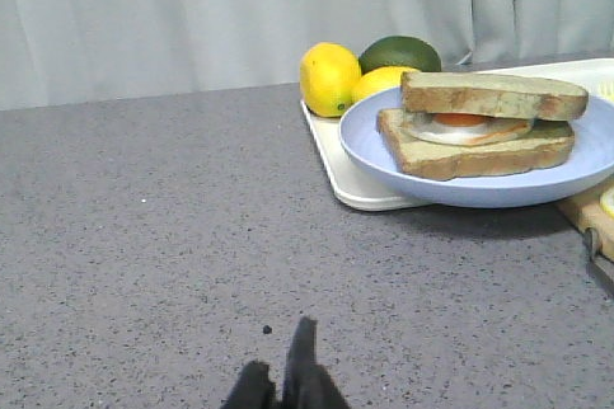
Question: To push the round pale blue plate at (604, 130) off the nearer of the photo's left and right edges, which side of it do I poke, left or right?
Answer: left

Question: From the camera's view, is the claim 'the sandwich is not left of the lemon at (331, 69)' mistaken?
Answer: no

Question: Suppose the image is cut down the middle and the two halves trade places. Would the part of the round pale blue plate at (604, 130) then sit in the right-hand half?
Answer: no

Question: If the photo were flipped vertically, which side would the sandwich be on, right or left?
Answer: right

